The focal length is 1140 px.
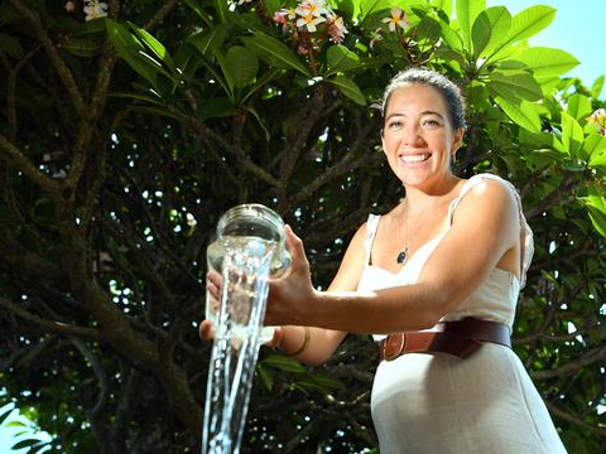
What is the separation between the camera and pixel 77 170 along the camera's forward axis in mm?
2352

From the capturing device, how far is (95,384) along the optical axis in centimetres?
372

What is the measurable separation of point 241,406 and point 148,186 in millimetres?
1817

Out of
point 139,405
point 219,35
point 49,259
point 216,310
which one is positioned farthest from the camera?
point 139,405

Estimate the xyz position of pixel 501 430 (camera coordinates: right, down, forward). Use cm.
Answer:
(24, 25, 138)

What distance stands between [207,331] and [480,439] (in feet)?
1.24

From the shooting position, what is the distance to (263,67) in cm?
264

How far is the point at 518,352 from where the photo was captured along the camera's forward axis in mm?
3366

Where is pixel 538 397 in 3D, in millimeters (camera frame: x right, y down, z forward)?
(305, 222, 1469)

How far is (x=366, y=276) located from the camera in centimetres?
158

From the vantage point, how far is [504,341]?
1468 mm

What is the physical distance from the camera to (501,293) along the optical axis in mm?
1466

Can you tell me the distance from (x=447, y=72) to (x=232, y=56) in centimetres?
54

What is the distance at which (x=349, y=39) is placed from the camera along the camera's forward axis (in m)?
2.46

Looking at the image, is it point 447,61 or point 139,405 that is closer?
point 447,61

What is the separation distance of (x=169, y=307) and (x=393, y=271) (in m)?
1.57

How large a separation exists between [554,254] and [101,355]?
150cm

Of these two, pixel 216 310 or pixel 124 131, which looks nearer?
pixel 216 310

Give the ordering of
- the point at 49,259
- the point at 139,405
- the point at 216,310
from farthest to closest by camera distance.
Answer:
the point at 139,405
the point at 49,259
the point at 216,310

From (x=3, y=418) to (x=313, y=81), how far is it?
2010 mm

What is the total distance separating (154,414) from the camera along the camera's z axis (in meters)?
3.21

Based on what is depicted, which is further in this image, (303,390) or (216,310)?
(303,390)

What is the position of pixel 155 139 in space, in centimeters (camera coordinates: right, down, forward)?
(-39, -23, 301)
